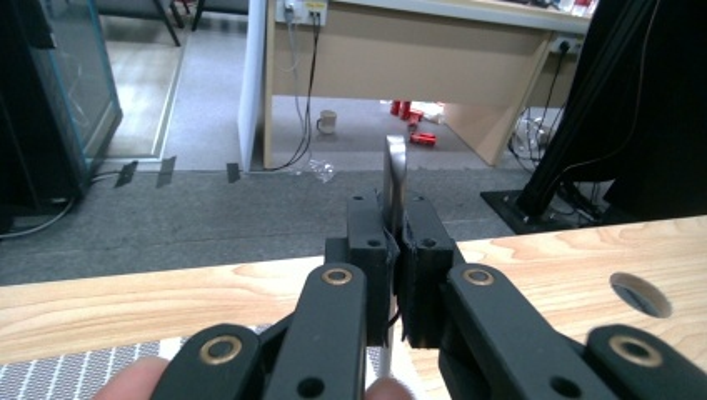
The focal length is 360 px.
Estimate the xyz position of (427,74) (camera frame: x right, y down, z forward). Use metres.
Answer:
(0.310, -0.519, 1.494)

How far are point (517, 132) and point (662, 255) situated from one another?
6.268ft

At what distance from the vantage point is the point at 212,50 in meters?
2.699

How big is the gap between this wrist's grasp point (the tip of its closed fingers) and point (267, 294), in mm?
172

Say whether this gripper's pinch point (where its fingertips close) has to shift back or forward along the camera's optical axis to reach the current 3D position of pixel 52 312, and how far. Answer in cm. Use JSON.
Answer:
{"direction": "forward", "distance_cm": 11.0}

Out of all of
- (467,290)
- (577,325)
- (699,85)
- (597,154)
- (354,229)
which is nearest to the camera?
(467,290)

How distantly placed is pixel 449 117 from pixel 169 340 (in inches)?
87.74

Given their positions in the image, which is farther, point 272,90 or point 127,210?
point 272,90

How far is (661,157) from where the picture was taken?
1162 mm

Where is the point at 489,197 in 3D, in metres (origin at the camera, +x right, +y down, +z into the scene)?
(0.614, -0.010, 1.626)

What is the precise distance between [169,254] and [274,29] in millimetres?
806

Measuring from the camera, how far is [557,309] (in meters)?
0.290

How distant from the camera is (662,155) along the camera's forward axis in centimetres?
115.8

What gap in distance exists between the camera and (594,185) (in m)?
1.475

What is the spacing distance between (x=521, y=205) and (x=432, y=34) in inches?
31.68

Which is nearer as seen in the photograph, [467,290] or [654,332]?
[467,290]

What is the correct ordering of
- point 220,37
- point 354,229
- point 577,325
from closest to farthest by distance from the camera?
1. point 354,229
2. point 577,325
3. point 220,37

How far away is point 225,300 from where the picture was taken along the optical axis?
0.249 m

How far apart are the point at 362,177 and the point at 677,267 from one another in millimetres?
1299

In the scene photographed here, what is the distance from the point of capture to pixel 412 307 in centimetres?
8.3

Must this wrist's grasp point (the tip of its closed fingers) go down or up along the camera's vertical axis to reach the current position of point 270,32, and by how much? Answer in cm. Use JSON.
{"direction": "up", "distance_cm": 57.4}

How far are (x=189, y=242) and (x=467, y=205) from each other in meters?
1.108

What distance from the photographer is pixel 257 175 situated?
150.1 cm

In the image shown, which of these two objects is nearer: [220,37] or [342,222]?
[342,222]

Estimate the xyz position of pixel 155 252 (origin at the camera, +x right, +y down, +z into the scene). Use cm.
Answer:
(-60.0, 16.1, 109.8)

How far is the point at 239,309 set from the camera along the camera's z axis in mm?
246

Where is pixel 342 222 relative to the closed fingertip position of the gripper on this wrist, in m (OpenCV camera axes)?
(-0.047, 0.077, 1.232)
